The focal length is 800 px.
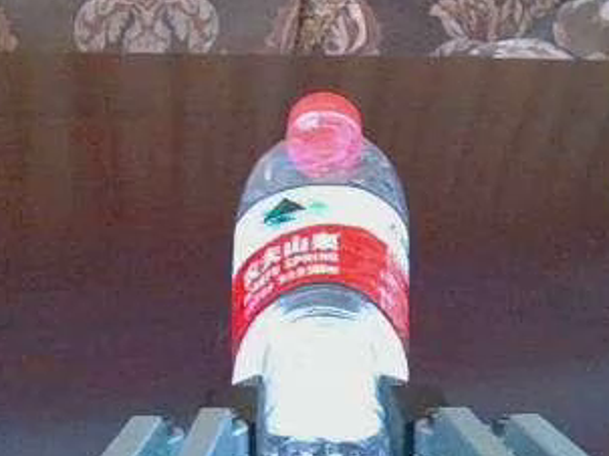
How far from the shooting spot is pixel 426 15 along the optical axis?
4.731 feet

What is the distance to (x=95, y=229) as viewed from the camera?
34.4 cm

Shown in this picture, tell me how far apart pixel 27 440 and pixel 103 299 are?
7.1 centimetres

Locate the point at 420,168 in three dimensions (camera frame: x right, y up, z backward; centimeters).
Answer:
(6.0, 3.1, -41.2)

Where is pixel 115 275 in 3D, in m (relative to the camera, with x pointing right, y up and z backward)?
(-0.077, -0.019, -0.322)

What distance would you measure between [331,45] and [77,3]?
456mm

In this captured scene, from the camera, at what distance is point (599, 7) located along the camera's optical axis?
1364 millimetres

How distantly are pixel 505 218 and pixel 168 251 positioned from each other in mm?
162

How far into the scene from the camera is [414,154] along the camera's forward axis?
0.423 meters

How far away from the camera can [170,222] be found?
0.353m

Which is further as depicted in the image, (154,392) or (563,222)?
(563,222)

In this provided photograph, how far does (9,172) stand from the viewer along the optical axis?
1.211 ft

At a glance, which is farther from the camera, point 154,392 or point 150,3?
point 150,3

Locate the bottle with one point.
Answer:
(321, 259)

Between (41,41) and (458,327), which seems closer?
(458,327)

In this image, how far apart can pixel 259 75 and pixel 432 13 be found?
1046mm

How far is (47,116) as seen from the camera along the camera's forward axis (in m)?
0.412

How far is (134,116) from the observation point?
422mm
